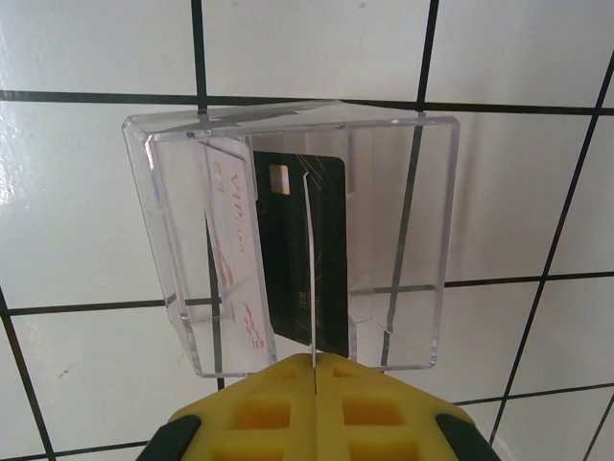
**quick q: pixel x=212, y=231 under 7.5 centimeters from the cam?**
no

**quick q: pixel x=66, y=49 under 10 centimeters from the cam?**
no

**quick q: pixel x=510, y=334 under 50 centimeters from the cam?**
yes

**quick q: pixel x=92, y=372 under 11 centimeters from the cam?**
no

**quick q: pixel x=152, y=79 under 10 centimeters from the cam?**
no

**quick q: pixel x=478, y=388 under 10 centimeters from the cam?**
no

